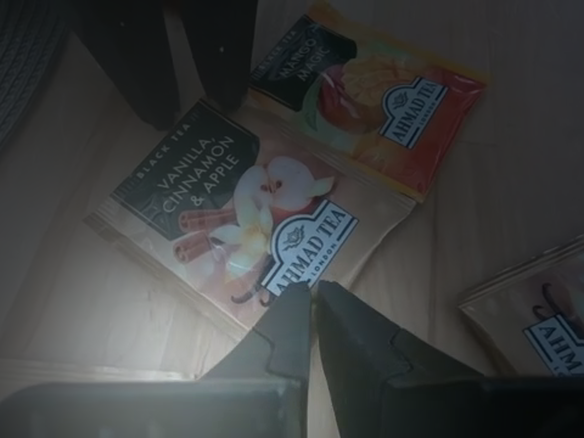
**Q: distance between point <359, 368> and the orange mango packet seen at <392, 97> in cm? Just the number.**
8.9

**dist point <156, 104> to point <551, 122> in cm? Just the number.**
12.6

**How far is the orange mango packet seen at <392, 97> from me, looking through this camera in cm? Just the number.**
12.8

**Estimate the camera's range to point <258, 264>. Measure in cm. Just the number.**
10.9

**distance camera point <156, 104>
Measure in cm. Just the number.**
11.8

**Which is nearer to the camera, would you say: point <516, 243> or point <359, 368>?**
point <359, 368>

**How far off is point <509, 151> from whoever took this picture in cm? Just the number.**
12.7

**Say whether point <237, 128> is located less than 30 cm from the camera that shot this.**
yep

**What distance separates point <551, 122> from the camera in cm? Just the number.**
13.1

